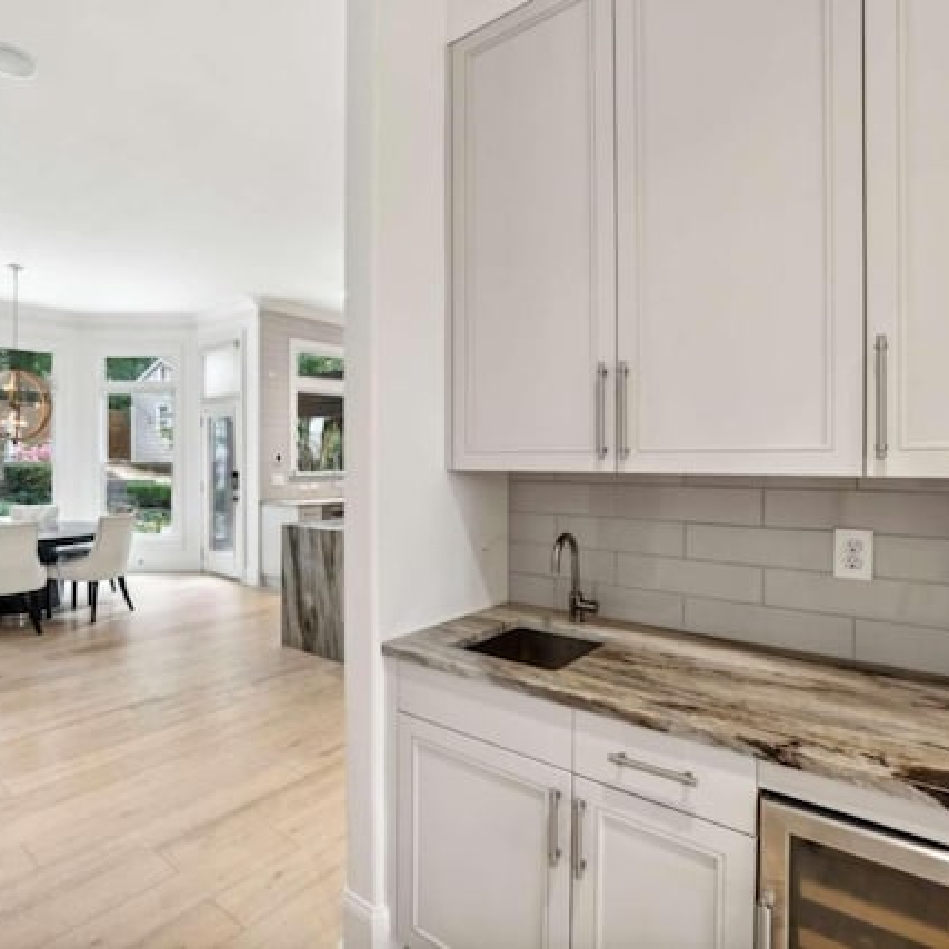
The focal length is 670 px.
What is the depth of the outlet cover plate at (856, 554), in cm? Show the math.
Endpoints: (853, 528), (853, 580)
True size ≈ 12.5 cm
Apparent size = 580 − 528 = 52 px
Depth = focal length × true size ÷ apparent size = 670 × 12.5 ÷ 52 = 161.1 cm
